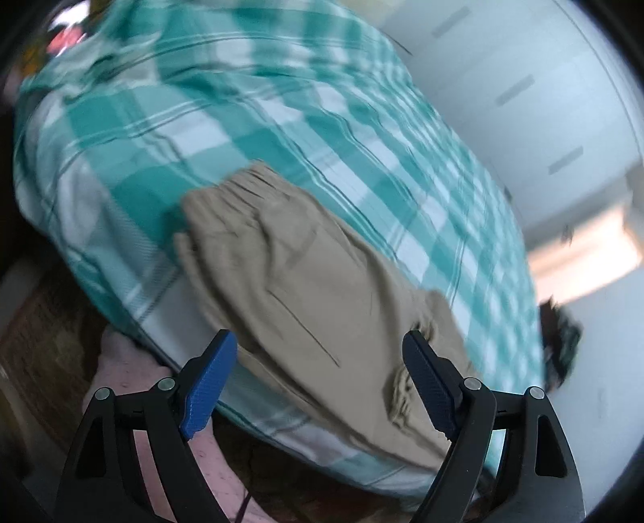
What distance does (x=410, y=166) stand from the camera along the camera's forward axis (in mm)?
542

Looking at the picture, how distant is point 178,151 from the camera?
214 millimetres

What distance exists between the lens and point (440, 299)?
14.53 inches

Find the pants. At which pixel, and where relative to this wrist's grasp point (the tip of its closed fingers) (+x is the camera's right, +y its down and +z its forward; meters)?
(305, 290), offset (-0.011, -0.014, 0.086)

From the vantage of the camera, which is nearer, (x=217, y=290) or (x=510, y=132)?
(x=217, y=290)

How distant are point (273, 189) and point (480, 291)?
0.571 meters

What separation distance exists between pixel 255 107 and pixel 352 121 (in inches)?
9.16

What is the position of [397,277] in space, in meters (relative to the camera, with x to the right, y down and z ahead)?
(0.109, 0.016, 0.331)

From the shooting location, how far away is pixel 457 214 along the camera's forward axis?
2.038ft

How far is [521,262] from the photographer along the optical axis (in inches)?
40.07

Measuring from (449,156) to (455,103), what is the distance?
1340mm

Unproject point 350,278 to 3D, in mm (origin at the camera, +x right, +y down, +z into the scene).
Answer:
(35, 13, 274)

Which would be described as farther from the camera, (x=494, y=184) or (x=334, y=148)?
(x=494, y=184)

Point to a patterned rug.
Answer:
(44,334)

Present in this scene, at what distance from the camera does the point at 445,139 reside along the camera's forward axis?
0.979m

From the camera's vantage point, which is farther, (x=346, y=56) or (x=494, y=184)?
(x=494, y=184)

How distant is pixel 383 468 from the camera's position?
0.742 ft

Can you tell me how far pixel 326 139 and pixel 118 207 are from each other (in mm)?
346

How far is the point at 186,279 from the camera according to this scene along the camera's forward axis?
0.186 meters
